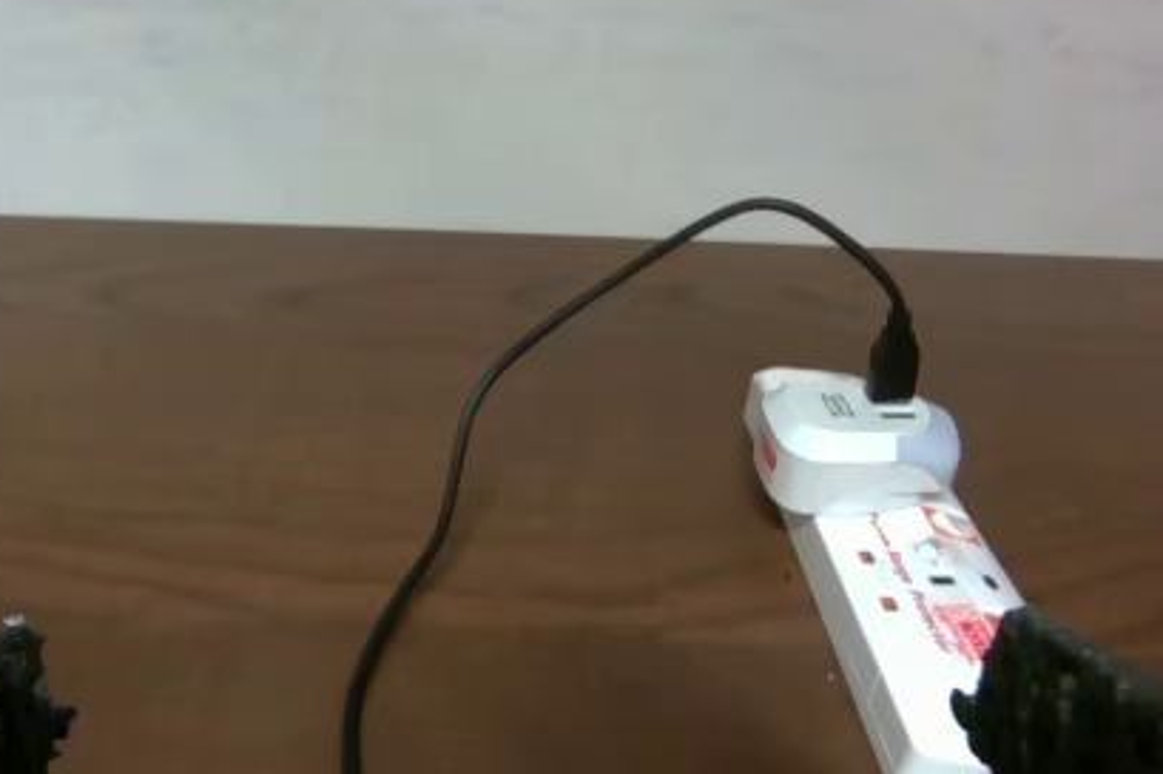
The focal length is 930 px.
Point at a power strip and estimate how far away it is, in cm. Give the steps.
Location: (911, 584)
Edge pixels: (822, 612), (985, 545)
Span in the image = sqrt((985 - 822)^2 + (612 - 545)^2) = 176 px
True span: about 6.2 cm
Depth = focal length * true span / span in the image = 930 * 6.2 / 176 = 32.8 cm
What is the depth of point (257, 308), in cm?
51.2
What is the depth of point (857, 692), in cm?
28.9
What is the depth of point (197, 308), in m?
0.510
